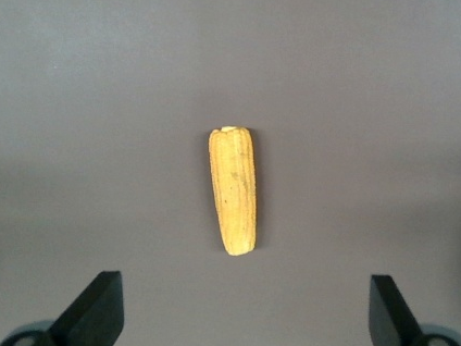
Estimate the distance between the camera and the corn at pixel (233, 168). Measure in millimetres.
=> 483mm
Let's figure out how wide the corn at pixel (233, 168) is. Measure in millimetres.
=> 47mm
